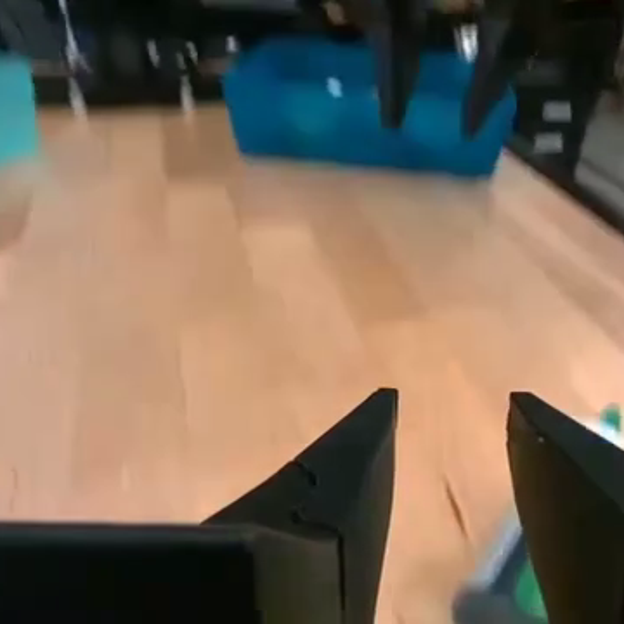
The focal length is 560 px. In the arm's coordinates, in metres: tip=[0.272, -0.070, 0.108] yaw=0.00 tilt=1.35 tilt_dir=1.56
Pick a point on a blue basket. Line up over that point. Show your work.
Blue basket: at (325, 118)
Where the gripper would land: below the picture
Error right in the picture ≈ -0.072 m
Error up in the picture ≈ 0.419 m
Picture right, in the arm's axes = (cos(yaw), sin(yaw)) = (cos(0.00), sin(0.00)) = (1.000, 0.000)
Picture up, in the arm's axes = (-sin(yaw), cos(yaw)) = (0.000, 1.000)
Move = error right × picture right + error up × picture up = -0.072 × (1.000, 0.000) + 0.419 × (0.000, 1.000) = (-0.072, 0.419) m
New position = tip + move = (0.272, -0.070) + (-0.072, 0.419) = (0.200, 0.349) m
Length of the move = √((-0.072)² + 0.419²) = 0.425 m
Lined up to begin with (within 0.02 m)? 0.425 ≥ 0.02, so no
